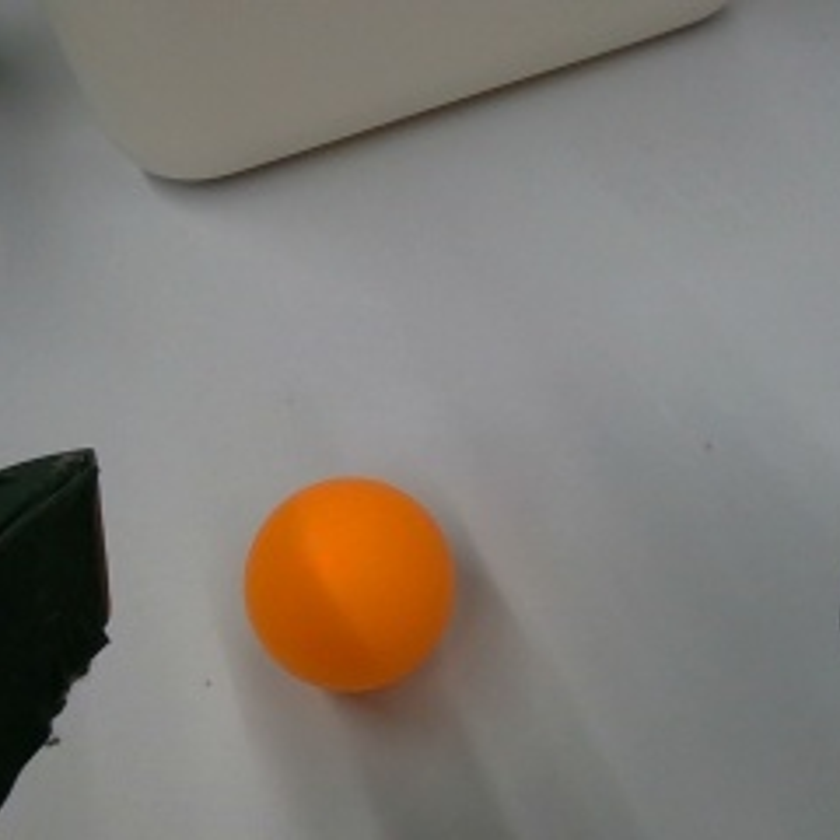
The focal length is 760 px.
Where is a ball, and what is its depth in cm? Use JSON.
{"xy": [351, 582], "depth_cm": 13.3}
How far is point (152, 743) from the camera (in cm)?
15.3
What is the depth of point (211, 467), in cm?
19.0
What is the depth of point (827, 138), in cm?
24.5
